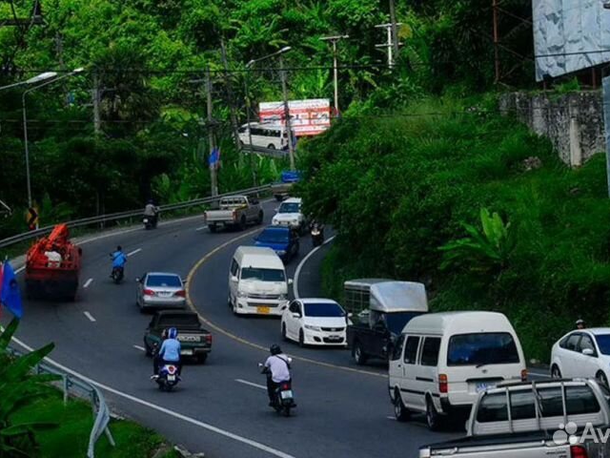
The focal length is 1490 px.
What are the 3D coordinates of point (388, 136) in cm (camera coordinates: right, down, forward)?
(328, -362, 5855)

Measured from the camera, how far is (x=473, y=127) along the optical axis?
5813cm

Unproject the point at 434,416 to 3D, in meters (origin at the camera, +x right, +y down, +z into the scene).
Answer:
(2.24, 3.25, 25.76)

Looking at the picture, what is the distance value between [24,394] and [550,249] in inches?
910

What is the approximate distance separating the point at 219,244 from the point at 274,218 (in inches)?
235

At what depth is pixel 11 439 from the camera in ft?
73.8

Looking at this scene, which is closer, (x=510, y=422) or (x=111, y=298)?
(x=510, y=422)

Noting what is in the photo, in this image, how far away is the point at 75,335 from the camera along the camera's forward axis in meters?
47.3

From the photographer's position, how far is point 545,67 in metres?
57.2

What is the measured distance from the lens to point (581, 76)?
5624 centimetres

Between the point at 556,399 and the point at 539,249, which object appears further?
the point at 539,249

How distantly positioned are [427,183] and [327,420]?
79.6 feet

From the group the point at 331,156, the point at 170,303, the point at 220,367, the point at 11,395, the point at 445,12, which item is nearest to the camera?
the point at 11,395

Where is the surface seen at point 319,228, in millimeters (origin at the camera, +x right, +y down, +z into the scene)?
(702, -23, 70623)

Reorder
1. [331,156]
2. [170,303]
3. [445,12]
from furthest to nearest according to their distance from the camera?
[445,12] → [331,156] → [170,303]

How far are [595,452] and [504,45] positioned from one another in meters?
48.4

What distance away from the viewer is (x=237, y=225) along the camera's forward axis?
77.7m

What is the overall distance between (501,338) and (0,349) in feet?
28.6

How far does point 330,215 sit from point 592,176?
1330cm

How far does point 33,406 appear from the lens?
2908 centimetres

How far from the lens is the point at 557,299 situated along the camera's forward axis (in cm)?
4129

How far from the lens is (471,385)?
25.6m
